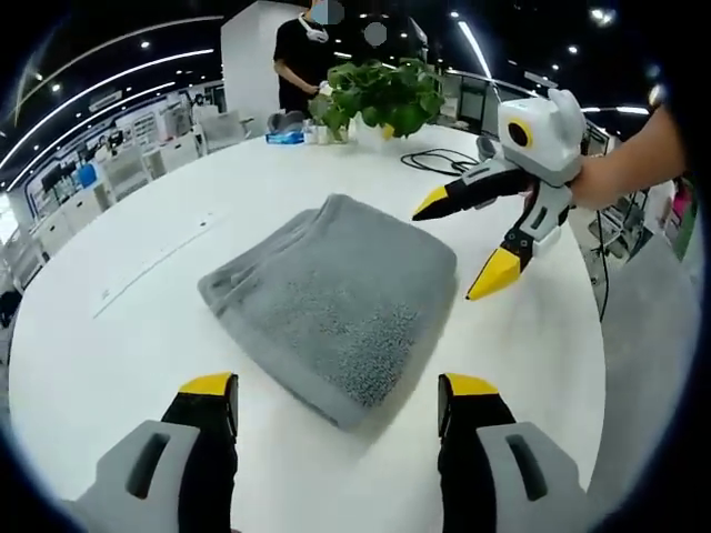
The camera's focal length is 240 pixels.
Q1. depth from camera for the surface at (371, 94)
(in inches)
A1. about 18.8 inches

Q2. For this image, determine the depth of the surface at (237, 184). (in inches)
A2. about 17.6 inches

Q3. Looking at this photo, what's the depth of the surface at (192, 147), in inches?
A3. about 72.9 inches

Q4. How far away does the surface at (221, 366) sit from the point where this was shot, in inches?
A4. about 6.3 inches

Q5. How far off is the surface at (471, 116) from whoever took this picture, in inches?
A5. about 185.5 inches

Q6. How far away from the viewer does the surface at (546, 245) sit, in inches?
A6. about 5.6 inches

Q7. What depth does the camera see the surface at (349, 234) at, in inches?
A7. about 8.9 inches

Q8. How far are the surface at (546, 245) and the surface at (349, 234) from each other, in inches?
A8. about 7.2 inches

